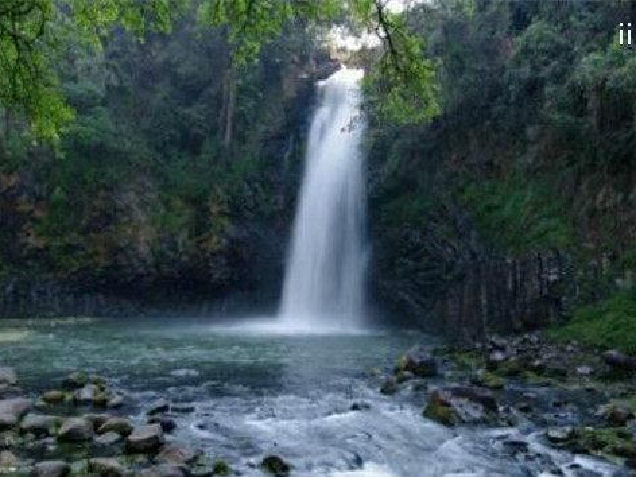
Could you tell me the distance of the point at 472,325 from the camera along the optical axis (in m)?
22.5

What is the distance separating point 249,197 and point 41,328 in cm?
1130

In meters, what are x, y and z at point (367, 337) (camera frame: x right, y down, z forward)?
(1.68, 3.39, 24.03)

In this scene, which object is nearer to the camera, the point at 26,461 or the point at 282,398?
the point at 26,461

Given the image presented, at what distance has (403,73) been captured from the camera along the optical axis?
656 cm

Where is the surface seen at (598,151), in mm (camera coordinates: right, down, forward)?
(8461, -2619, 20851)

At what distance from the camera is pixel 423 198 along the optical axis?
1063 inches

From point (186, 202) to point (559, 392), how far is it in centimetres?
2253

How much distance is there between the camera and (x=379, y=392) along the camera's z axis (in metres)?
14.0

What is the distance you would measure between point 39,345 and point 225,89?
18068mm

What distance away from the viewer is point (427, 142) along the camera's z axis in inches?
1041

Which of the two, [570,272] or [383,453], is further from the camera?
[570,272]

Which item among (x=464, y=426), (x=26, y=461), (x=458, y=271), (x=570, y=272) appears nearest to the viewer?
(x=26, y=461)

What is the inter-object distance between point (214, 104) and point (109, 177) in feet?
22.3

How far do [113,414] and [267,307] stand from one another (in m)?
20.5

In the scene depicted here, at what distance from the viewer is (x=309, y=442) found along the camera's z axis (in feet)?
34.6

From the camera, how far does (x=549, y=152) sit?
23.0m

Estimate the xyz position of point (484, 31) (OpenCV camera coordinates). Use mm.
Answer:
(5863, -7289, 24569)

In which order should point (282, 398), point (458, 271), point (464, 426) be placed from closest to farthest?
point (464, 426) < point (282, 398) < point (458, 271)

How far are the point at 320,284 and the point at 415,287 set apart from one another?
17.5ft

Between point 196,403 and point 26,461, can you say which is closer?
point 26,461

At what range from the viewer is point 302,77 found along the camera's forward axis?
35.9 m

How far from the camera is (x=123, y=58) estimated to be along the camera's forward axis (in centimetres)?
3593
